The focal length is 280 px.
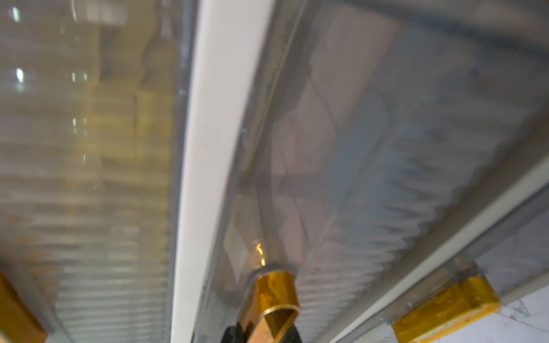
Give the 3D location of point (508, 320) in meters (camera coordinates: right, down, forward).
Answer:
(0.120, 0.072, 0.151)

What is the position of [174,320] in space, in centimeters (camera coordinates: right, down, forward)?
(-3.6, 5.0, 9.7)

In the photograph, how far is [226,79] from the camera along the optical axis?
4.7 cm

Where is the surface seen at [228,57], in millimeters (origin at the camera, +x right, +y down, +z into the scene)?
(-8, -17, 46)

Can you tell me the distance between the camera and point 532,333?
0.142m

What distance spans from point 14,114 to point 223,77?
0.035 metres

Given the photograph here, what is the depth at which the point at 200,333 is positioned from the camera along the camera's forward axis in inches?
4.21

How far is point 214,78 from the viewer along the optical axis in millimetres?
47

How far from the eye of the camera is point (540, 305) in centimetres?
14.0

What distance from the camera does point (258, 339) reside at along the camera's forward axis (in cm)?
8.9

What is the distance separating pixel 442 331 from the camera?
0.399 feet

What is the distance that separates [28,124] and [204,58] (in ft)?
0.104

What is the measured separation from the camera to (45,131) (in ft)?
0.150

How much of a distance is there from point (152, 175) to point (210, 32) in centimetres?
2.8

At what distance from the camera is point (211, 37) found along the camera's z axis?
0.044m
